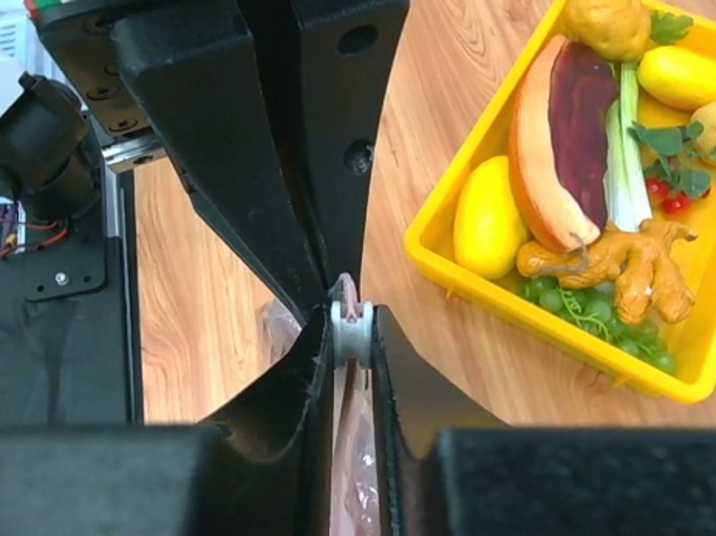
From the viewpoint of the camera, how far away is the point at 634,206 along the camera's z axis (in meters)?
0.51

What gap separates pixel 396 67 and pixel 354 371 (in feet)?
1.77

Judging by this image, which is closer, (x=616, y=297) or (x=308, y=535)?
(x=308, y=535)

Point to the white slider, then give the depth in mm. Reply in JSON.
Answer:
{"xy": [353, 334], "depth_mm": 138}

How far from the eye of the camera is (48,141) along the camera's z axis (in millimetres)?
440

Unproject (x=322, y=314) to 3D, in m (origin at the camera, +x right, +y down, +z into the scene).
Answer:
(-0.008, 0.010, 0.137)

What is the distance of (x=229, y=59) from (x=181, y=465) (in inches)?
3.01

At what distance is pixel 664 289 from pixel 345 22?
0.42 m

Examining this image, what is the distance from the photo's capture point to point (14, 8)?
2.162ft

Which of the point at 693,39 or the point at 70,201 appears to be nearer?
the point at 70,201

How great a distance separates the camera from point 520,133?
48.7 cm

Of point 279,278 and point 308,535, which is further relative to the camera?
point 279,278

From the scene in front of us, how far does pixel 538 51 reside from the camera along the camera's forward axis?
1.822ft

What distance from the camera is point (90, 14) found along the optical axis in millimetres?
92

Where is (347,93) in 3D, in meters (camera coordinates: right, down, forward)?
(-0.002, -0.034, 0.115)

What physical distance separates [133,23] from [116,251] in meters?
0.48

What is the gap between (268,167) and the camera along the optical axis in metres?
0.12

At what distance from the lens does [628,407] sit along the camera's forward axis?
0.48 meters
